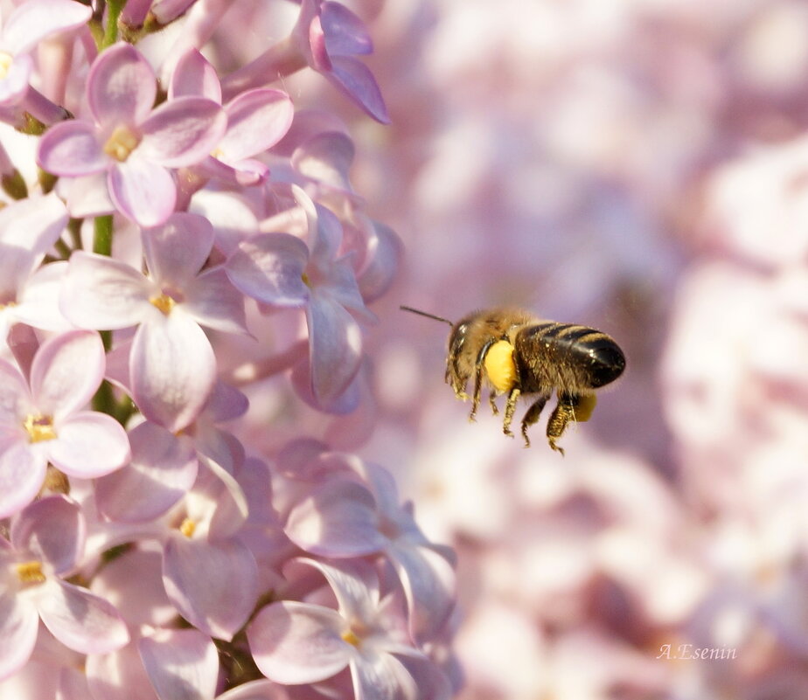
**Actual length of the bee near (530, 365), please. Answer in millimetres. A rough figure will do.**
About 17 mm, I think.

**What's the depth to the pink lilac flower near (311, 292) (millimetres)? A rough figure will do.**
122 mm.

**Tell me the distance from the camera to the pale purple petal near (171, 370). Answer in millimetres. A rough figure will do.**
It's roughly 113 mm from the lens.

